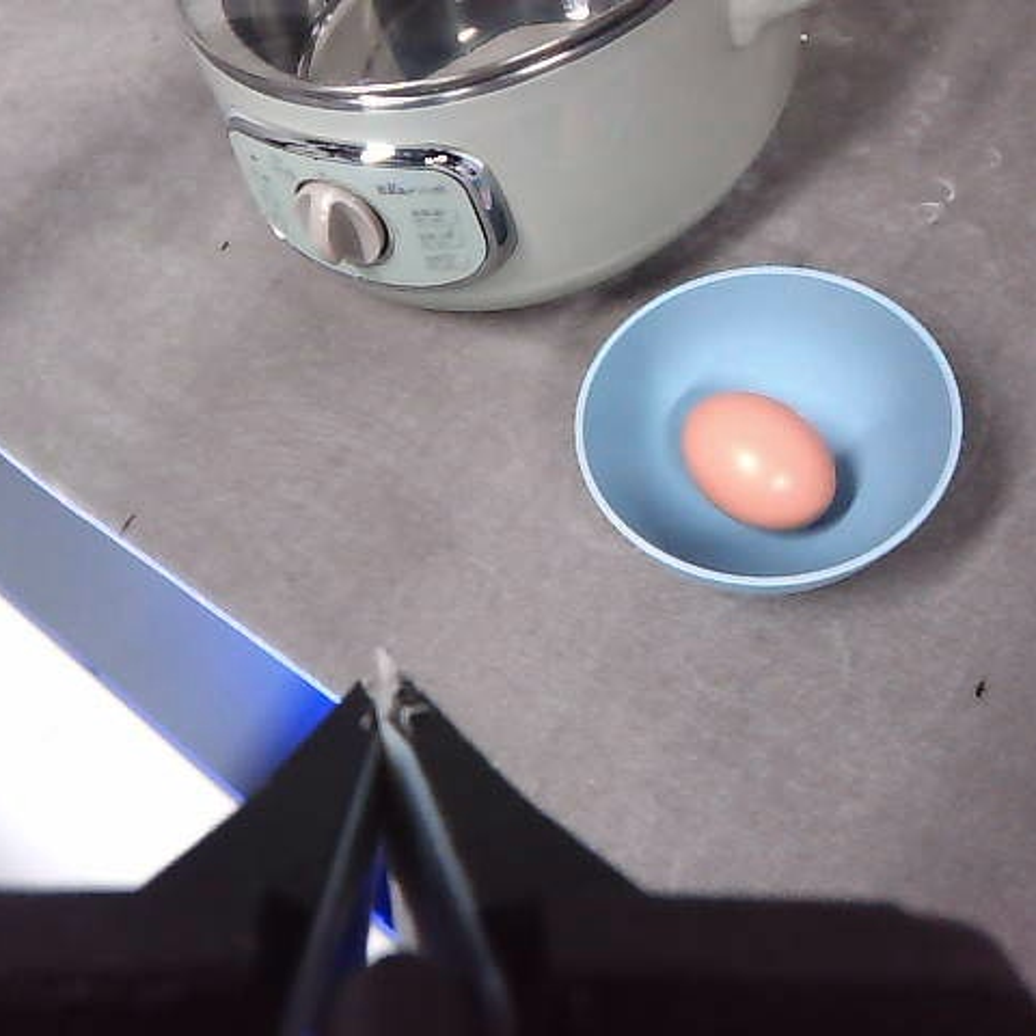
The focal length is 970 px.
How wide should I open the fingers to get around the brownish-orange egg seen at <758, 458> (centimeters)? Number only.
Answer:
4.1
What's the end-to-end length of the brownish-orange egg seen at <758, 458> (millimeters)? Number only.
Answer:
58
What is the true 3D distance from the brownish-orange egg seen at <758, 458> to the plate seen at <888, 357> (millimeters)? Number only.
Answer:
55
